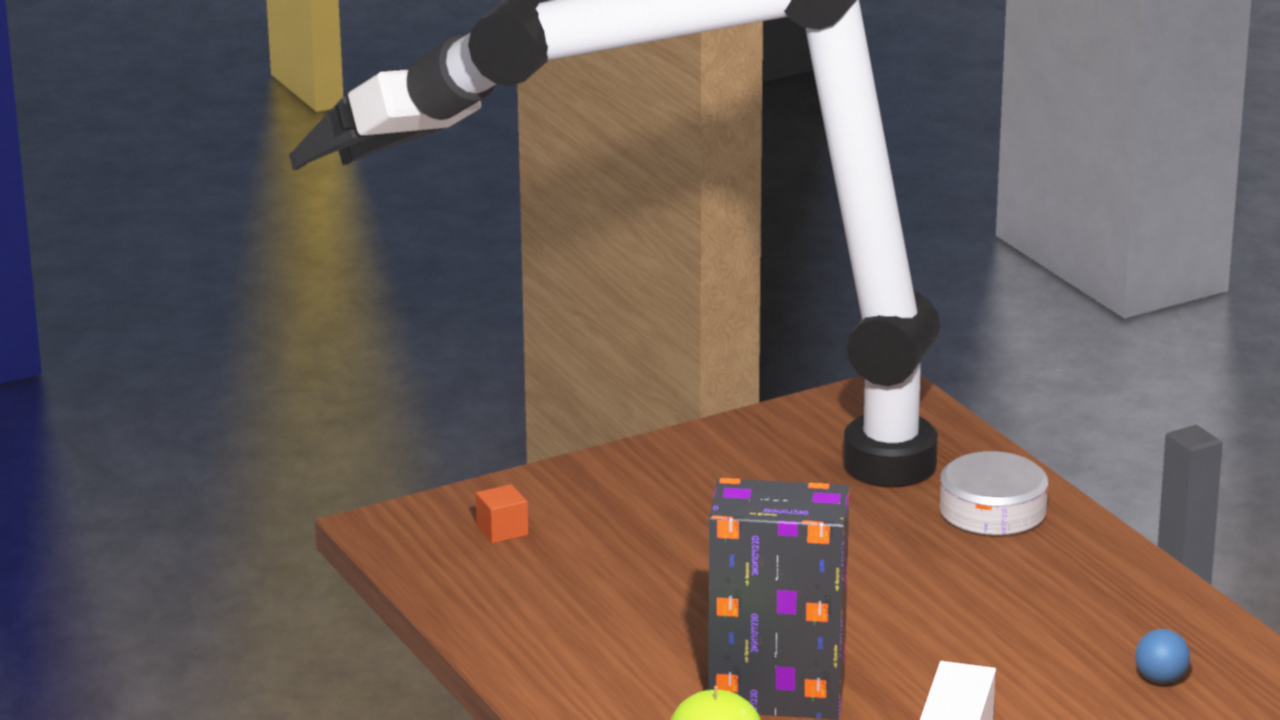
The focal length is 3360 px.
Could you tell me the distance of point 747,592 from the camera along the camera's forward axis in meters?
2.377

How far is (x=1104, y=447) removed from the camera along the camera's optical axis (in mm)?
4447

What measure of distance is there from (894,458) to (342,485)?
1.768 meters

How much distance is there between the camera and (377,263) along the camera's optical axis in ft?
16.321

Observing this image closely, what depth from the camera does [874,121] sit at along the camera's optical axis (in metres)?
2.614

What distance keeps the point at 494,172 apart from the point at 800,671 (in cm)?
293.7

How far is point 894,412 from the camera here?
270.5 centimetres

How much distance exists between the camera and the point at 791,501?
7.788ft

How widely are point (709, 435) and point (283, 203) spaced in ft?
8.078

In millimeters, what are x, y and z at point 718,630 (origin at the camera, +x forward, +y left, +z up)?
(2394, -56, -193)

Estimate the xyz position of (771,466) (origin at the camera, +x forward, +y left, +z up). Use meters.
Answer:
(2.755, -0.108, -0.087)

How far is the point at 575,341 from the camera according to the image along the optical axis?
4.054 m

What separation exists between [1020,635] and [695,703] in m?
0.314

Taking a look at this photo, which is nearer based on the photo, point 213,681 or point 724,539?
point 724,539

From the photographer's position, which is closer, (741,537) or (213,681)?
(741,537)

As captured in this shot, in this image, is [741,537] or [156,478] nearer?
[741,537]

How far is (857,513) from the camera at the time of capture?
2684 mm
